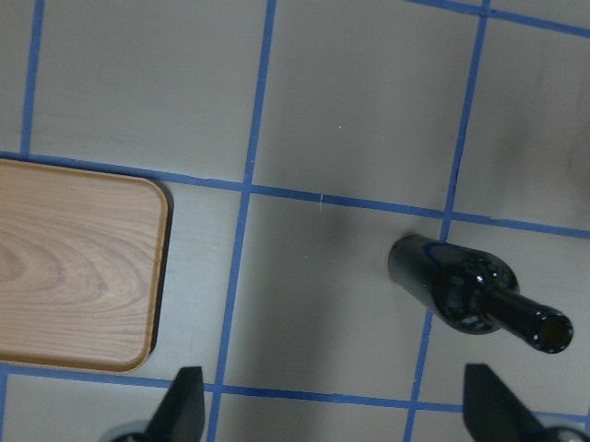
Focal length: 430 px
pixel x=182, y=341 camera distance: 49.8 centimetres
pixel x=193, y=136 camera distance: 47.8 centimetres
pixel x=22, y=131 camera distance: 46.1 centimetres
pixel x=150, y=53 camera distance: 46.6 centimetres
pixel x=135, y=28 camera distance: 46.2 centimetres
